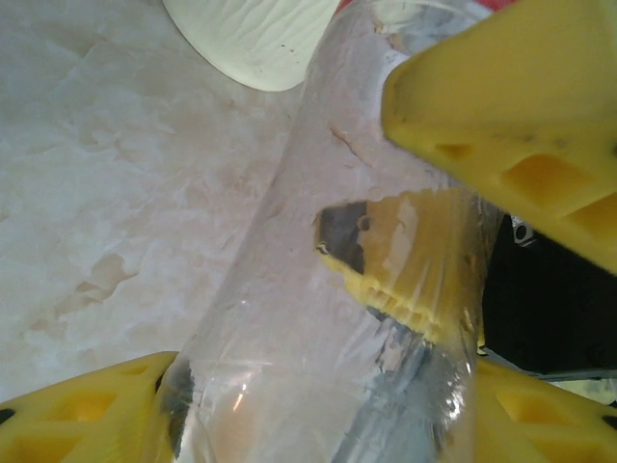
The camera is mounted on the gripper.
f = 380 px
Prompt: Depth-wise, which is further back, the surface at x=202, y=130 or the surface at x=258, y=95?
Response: The surface at x=258, y=95 is the more distant one.

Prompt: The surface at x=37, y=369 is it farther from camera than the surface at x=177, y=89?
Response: No.

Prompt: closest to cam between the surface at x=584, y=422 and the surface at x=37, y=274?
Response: The surface at x=584, y=422, by the look of it.

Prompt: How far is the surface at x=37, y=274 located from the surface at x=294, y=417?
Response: approx 0.268 meters

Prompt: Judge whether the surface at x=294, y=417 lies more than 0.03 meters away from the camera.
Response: Yes.

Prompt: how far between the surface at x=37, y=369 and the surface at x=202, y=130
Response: Straight line: 0.242 meters.

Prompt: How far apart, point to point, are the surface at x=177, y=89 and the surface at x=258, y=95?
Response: Looks like 0.100 meters.

